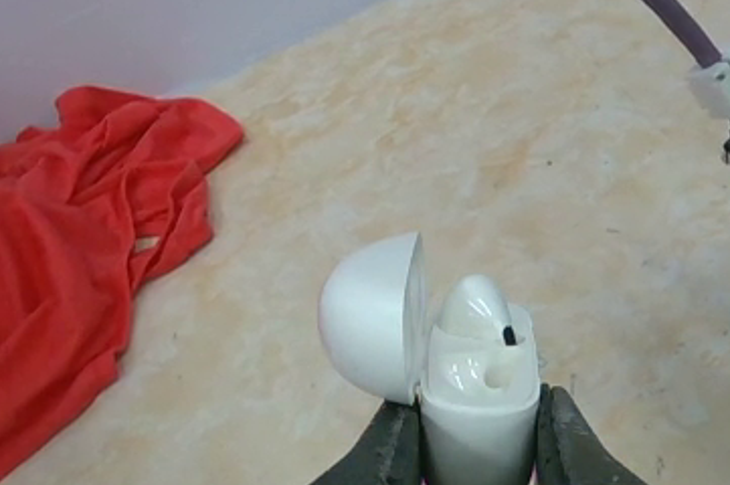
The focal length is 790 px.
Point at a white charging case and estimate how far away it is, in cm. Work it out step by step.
Location: (476, 384)
Edges: (362, 249), (531, 470)
Size in the image = sqrt((531 - 362)^2 + (470 - 249)^2) = 278 px
Real size: about 4.8 cm
Depth = focal length * real size / size in the image = 790 * 4.8 / 278 = 13.6 cm
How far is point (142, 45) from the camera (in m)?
0.60
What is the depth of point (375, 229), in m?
0.48
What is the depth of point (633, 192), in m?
0.45
